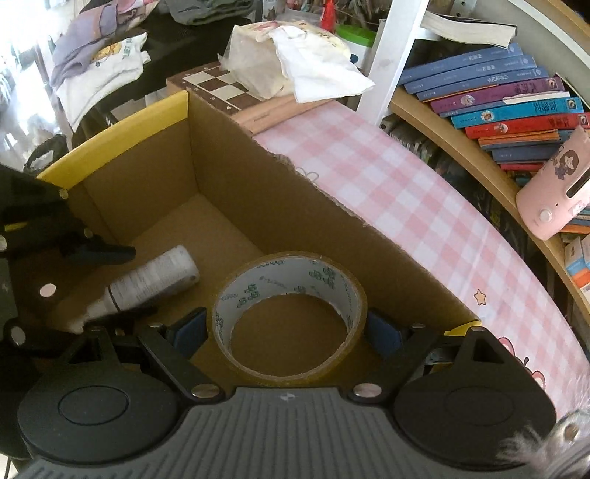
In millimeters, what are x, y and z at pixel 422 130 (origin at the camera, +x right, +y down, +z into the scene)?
(204, -173, 349)

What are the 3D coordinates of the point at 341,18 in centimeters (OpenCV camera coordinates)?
(11.4, -47.4, 41.7)

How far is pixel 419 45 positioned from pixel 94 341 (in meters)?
0.50

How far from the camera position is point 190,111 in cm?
17.8

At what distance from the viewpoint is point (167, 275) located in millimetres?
187

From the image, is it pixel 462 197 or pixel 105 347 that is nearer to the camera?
pixel 105 347

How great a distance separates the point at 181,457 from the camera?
0.114 ft

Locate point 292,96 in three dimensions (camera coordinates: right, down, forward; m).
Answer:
(0.008, -0.187, 0.308)

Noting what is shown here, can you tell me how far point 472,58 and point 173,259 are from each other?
18.29 inches

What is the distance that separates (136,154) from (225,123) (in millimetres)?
71

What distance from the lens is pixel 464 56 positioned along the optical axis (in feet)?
0.88

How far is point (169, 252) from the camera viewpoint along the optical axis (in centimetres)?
19.6

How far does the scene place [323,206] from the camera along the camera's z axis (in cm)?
14.3

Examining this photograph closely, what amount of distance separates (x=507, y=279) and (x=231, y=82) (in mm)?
442

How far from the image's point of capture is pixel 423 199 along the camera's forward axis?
31.3 cm

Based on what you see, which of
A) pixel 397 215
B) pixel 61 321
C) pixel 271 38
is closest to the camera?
pixel 61 321

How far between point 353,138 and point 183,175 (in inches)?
9.28

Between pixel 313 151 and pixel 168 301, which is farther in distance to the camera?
pixel 313 151

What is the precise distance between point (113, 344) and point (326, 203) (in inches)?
4.57

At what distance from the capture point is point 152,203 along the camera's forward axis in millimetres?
220

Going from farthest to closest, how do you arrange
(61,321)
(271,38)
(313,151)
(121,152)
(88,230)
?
(313,151), (271,38), (61,321), (121,152), (88,230)

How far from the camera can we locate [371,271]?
0.14 metres

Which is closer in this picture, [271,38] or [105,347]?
[105,347]
